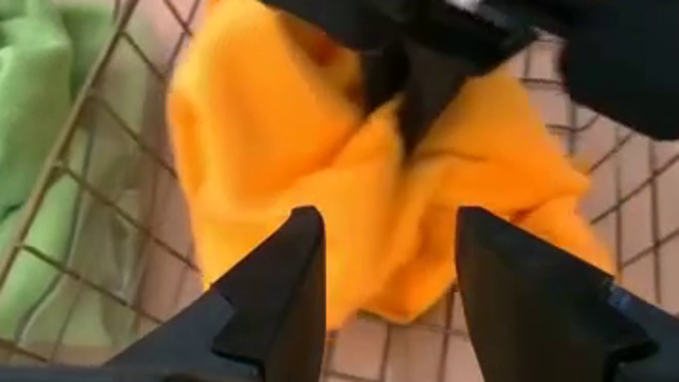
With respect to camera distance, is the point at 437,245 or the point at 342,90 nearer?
the point at 342,90

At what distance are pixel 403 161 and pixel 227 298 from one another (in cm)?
16.9

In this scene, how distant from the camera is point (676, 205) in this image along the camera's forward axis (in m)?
0.297

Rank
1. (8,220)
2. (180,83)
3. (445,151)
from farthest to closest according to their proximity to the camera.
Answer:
(8,220) > (445,151) > (180,83)

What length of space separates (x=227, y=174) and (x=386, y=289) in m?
0.091

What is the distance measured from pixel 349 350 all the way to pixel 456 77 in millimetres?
141

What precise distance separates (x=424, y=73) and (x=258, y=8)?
0.203 feet

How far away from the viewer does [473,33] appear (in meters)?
0.180

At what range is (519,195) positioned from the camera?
0.241 meters

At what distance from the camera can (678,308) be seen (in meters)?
0.277

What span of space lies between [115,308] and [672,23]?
0.260m

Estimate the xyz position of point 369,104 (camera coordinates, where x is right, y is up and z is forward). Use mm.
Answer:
(11, 33, 231)

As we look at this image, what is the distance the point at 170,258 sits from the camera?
0.318 m

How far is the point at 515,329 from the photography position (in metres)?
0.082

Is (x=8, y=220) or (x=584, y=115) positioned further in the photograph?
(x=584, y=115)

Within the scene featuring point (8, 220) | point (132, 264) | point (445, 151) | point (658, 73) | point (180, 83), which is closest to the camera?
point (658, 73)

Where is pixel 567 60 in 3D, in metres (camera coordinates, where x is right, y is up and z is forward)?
(0.062, 0.036, 0.167)

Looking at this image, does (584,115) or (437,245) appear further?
(584,115)

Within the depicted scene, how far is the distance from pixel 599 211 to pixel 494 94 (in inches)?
4.24

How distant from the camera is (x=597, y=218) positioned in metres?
0.298

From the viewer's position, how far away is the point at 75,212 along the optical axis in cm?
27.3

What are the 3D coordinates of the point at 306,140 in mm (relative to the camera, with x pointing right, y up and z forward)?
(-12, 18, 219)

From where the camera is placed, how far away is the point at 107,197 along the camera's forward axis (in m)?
0.302
